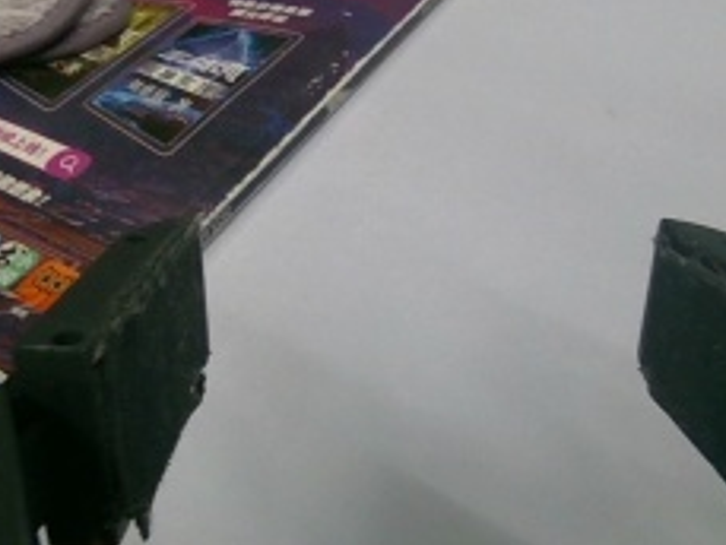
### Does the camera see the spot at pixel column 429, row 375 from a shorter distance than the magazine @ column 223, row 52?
Yes.

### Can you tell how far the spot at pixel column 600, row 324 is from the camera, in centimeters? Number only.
15.3

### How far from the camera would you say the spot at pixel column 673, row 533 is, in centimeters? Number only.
12.3

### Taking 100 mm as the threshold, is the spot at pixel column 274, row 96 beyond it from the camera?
Yes.

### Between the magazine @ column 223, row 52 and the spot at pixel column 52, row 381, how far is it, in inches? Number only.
6.7

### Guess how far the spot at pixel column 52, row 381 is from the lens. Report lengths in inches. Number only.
2.7

